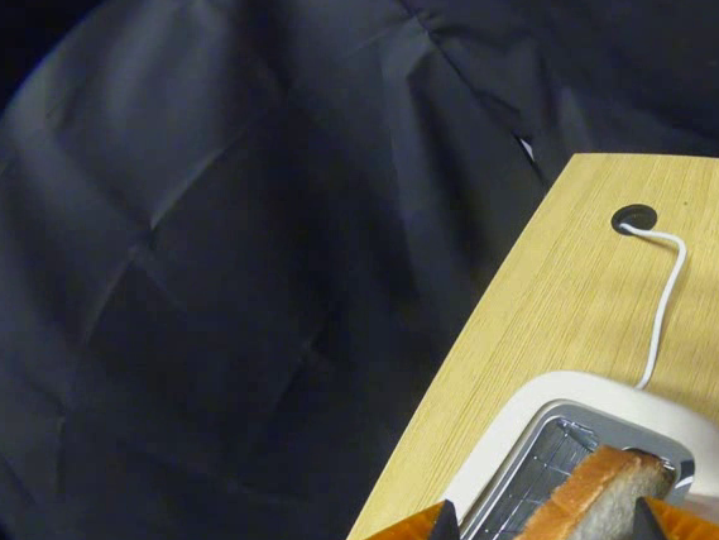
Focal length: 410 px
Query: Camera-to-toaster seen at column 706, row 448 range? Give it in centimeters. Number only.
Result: 10.0
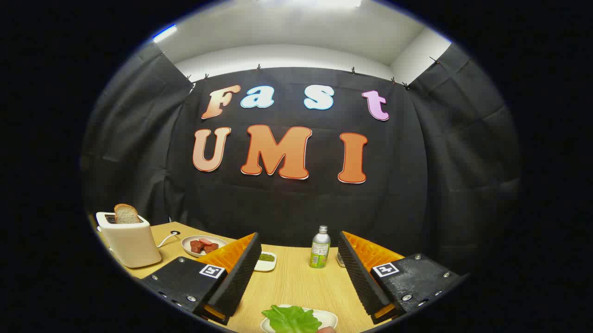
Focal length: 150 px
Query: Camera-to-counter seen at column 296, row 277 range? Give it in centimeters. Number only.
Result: 37.3
